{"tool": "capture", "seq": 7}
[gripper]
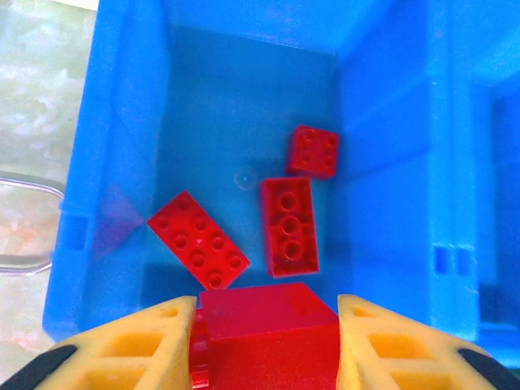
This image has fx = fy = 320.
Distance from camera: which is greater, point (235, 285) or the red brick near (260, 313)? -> point (235, 285)
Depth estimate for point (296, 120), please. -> 24.5 cm
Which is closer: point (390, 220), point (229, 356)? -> point (229, 356)
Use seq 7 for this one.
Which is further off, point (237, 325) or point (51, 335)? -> point (51, 335)
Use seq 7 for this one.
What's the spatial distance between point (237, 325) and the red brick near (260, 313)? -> 0.8 cm
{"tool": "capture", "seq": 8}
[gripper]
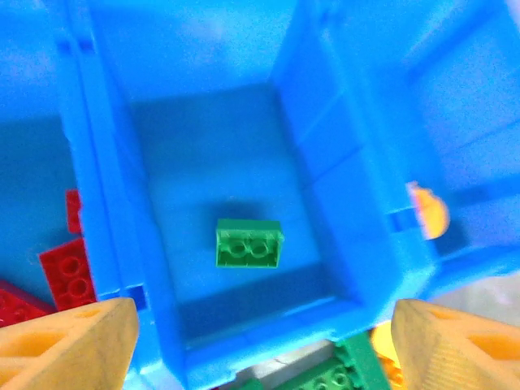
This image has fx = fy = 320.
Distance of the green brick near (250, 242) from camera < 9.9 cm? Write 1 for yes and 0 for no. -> 0
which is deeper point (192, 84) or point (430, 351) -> point (192, 84)
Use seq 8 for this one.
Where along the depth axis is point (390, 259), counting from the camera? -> 18.3 cm
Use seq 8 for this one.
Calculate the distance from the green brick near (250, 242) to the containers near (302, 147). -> 9.1 cm
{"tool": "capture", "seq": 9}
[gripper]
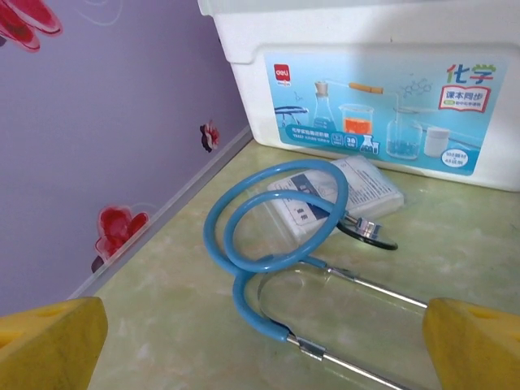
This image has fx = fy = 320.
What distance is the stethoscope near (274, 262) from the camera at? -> 22.6 cm
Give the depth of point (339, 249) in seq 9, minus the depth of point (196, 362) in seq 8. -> 4.7 cm
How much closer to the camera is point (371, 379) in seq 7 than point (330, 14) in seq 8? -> 14.3 cm
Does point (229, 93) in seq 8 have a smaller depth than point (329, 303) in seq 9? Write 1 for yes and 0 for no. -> 0
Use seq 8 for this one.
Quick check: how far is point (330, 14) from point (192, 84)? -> 12.7 cm
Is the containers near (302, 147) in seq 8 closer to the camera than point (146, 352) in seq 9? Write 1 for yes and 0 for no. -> 0
